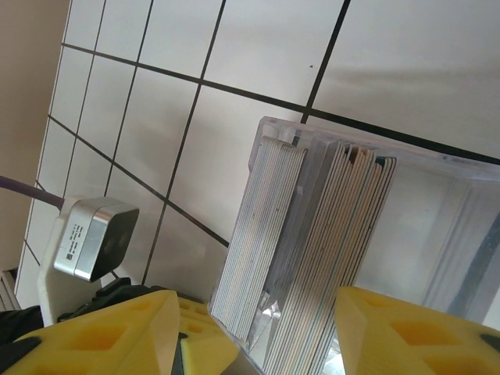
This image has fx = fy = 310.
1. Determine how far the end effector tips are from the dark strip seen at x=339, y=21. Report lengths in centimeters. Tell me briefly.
15.5 cm from the fingertips.
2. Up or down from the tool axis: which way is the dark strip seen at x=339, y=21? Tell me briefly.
Move the gripper up.
